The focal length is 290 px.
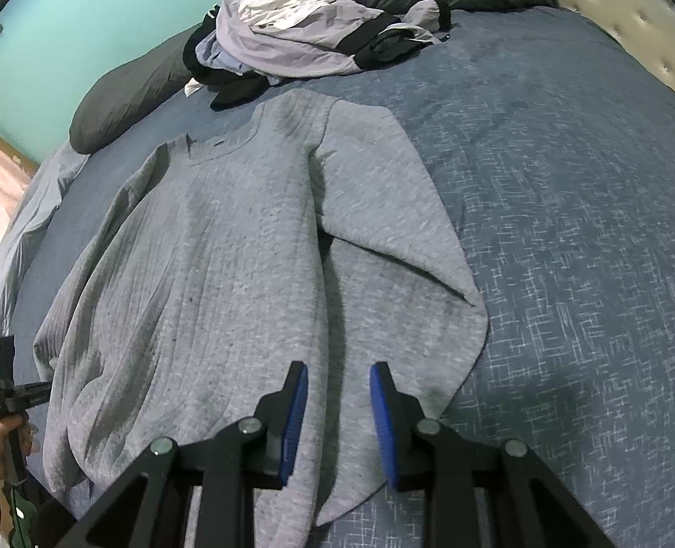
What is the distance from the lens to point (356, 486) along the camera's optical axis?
153 mm

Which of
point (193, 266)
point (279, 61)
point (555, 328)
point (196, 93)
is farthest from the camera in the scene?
point (196, 93)

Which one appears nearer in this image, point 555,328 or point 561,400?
point 561,400

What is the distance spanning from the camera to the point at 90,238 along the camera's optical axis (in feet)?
1.51

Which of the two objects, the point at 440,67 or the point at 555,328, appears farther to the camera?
the point at 440,67

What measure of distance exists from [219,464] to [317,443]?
114 millimetres

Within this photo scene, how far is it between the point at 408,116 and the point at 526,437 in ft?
1.15

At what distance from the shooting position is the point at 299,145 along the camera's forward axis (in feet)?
0.96

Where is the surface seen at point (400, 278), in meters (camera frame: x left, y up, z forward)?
(-0.049, -0.003, 0.224)

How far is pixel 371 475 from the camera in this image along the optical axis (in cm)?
15.6

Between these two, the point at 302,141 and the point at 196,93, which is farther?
the point at 196,93

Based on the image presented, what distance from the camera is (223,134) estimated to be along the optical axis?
443mm

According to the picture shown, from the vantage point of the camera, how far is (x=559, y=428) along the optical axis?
0.424ft

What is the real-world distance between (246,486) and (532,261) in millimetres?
233

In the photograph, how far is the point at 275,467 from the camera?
0.203 ft

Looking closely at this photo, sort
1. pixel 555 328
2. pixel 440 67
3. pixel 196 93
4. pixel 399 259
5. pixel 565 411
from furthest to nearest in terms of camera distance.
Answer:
pixel 196 93 > pixel 440 67 > pixel 399 259 > pixel 555 328 > pixel 565 411

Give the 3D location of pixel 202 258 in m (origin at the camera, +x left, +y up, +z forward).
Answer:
(0.145, 0.019, 0.291)

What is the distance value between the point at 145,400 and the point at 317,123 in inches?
14.71

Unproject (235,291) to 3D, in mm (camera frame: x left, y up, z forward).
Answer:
(93, -15, 256)

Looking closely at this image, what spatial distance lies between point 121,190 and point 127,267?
0.550 ft

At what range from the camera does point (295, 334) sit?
18.8 cm

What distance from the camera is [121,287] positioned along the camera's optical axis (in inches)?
12.13

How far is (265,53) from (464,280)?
56.9cm
